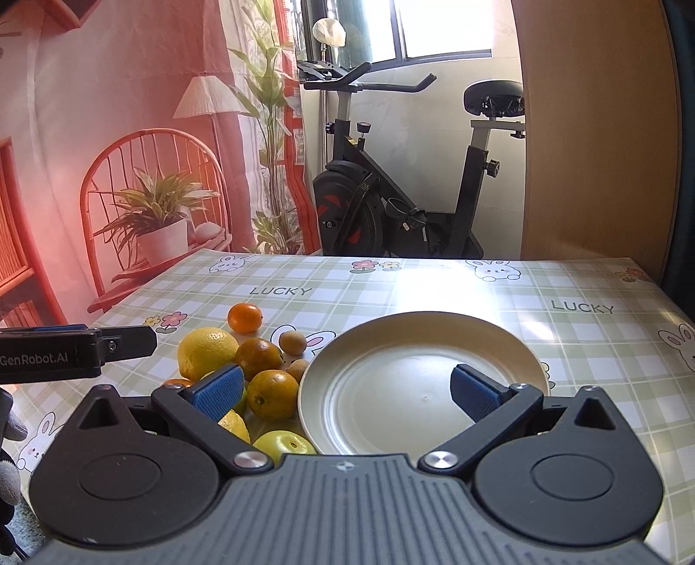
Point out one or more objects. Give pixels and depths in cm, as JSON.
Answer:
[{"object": "exercise bike", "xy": [391, 183], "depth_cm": 111.0}, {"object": "cream plate", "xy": [499, 343], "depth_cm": 26.3}]

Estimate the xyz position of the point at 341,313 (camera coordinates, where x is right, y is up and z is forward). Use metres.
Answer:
(0.000, -0.032, 0.383)

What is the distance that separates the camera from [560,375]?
0.235m

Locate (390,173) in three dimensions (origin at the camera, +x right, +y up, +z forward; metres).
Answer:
(0.223, 0.508, 1.398)

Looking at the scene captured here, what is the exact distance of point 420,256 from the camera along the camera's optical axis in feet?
3.693

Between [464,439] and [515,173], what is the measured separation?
1256 millimetres

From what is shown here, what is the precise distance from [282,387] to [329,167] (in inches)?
45.48

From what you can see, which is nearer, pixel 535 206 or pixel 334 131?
pixel 535 206

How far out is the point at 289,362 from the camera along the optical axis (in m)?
0.308

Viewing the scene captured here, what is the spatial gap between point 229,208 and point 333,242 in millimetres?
627

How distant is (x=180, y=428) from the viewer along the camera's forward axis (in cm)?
6.6

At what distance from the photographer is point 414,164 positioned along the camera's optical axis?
4.297 ft

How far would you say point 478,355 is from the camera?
27.2 centimetres

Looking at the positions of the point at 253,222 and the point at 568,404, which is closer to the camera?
the point at 568,404

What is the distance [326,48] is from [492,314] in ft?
5.416

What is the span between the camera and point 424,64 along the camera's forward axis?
40.89 inches

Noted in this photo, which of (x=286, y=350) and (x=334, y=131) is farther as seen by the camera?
(x=334, y=131)

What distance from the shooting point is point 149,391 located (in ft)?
0.924
